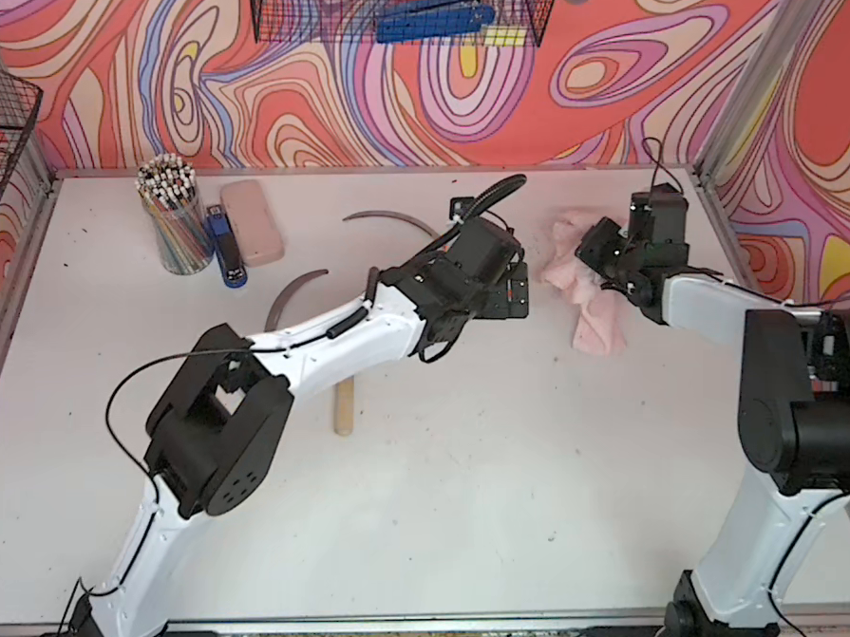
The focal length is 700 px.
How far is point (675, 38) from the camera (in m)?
1.07
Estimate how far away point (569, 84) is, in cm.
114.2
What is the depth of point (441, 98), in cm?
116.4
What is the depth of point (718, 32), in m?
1.06
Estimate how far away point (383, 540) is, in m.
0.84
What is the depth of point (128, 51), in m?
1.08
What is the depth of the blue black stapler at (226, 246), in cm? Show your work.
Physical span: about 14.7 cm
Edge pixels: (214, 204), (238, 289)
Span in the image = sqrt((238 - 214)^2 + (289 - 204)^2) = 88 px
Depth = focal length * physical span / span in the image = 700 * 14.7 / 88 = 116.9 cm
